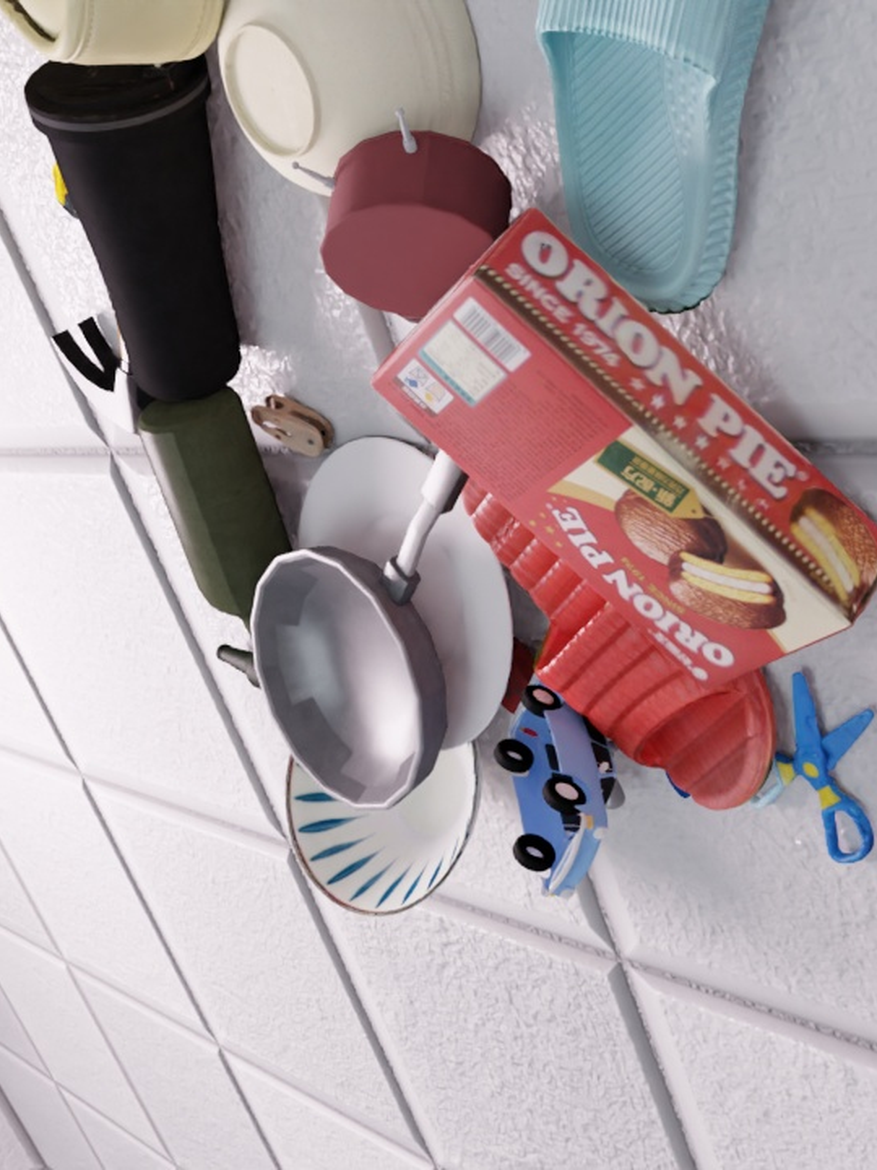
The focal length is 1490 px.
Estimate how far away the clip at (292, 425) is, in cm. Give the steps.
Opposite edges: (256, 405), (326, 452)
Real span parallel to the image plane ≈ 5.6 cm
Apparent span = √((326 - 256)² + (452 - 405)²) = 84 px
Depth = focal length · real span / apparent span = 1490 · 5.6 / 84 = 99.3 cm
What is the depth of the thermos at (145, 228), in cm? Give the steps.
Opposite edges: (116, 66), (156, 401)
Real span parallel to the image plane ≈ 20.7 cm
Apparent span = √((156 - 116)² + (401 - 66)²) = 337 px
Depth = focal length · real span / apparent span = 1490 · 20.7 / 337 = 91.5 cm
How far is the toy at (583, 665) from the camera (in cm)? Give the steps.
Opposite edges: (547, 633), (627, 799)
Real span parallel to the image plane ≈ 11.3 cm
Apparent span = √((627 - 547)² + (799 - 633)²) = 184 px
Depth = focal length · real span / apparent span = 1490 · 11.3 / 184 = 91.5 cm
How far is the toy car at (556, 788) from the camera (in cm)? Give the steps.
Opposite edges: (530, 683), (571, 892)
Real span parallel to the image plane ≈ 12.0 cm
Apparent span = √((571 - 530)² + (892 - 683)²) = 213 px
Depth = focal length · real span / apparent span = 1490 · 12.0 / 213 = 83.9 cm
